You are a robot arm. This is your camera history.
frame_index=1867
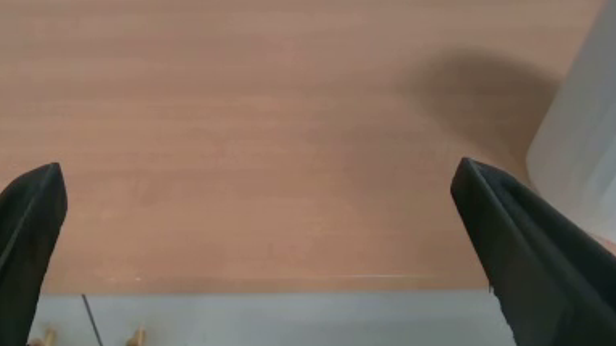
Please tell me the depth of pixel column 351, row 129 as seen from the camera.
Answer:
541 mm.
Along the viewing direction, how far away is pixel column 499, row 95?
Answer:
613 mm.
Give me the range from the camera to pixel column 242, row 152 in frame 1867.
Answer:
497 mm.
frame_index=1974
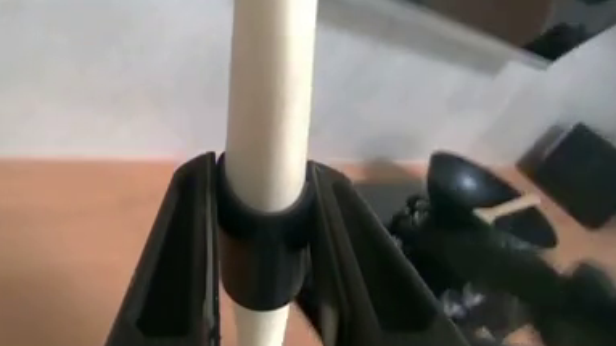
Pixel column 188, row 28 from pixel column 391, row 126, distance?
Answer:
519 mm.
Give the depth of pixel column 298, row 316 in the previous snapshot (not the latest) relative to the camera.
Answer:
429 mm.
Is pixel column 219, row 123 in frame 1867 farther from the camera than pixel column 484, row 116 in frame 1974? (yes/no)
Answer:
No.
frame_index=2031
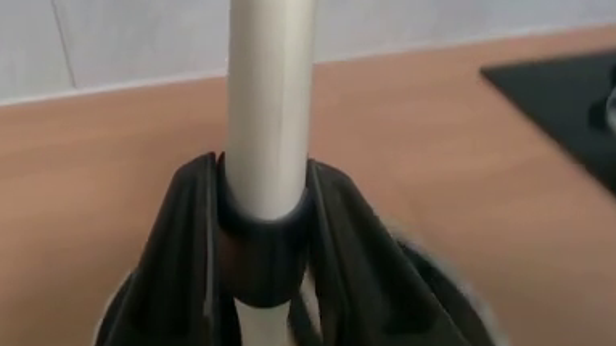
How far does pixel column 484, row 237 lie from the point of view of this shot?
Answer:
492 mm.
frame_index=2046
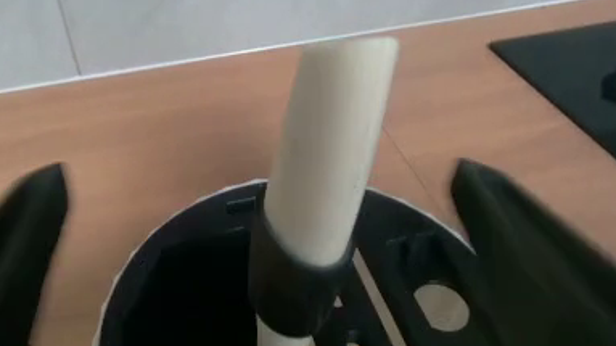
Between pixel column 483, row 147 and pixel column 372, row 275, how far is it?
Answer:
374 mm.
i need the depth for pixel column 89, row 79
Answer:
632 mm.
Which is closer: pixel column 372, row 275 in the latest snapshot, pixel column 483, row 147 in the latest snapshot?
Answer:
Pixel column 372, row 275 in the latest snapshot.
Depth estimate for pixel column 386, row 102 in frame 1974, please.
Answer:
1051 mm.
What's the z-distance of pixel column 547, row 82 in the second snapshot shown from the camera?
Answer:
1416 mm.
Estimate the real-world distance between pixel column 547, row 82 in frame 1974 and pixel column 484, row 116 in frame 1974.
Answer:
190 mm.
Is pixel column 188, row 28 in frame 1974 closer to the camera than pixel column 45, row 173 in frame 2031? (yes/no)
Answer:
No.
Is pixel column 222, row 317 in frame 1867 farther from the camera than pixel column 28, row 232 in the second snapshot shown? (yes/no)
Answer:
No.
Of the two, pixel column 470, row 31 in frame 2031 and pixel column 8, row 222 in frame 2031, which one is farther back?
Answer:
Pixel column 470, row 31 in frame 2031.
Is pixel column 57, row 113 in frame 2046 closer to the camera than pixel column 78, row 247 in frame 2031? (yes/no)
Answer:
No.
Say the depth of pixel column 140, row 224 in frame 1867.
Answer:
413 mm.
